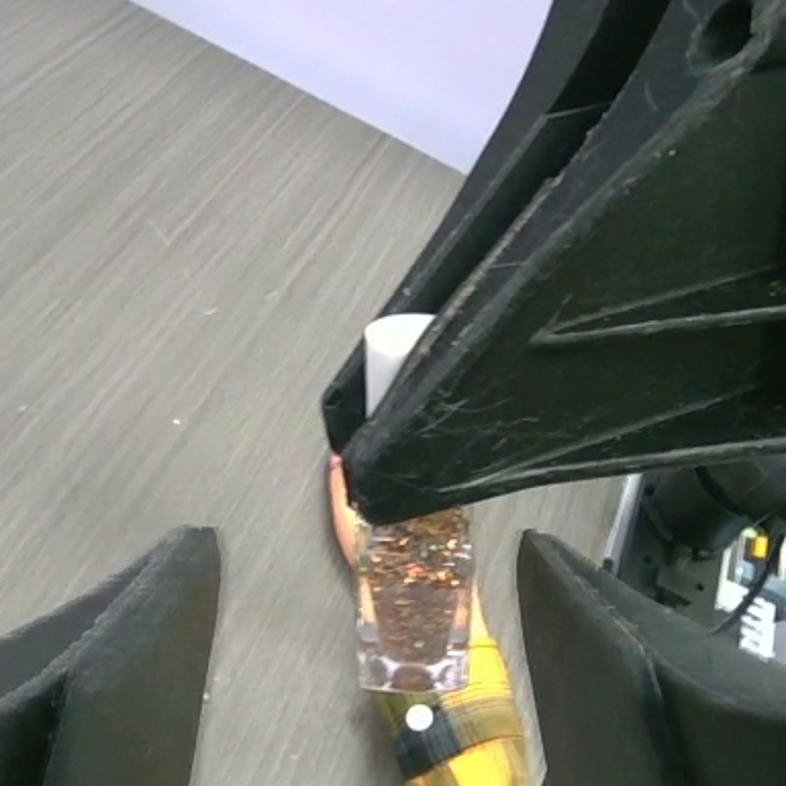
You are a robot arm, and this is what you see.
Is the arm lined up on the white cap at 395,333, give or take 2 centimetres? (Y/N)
N
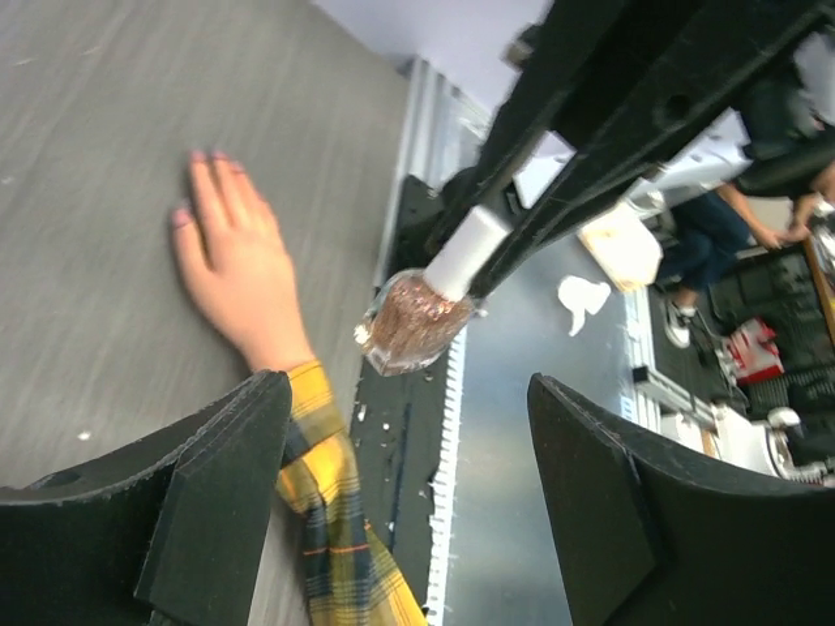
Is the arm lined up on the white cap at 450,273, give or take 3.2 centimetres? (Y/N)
Y
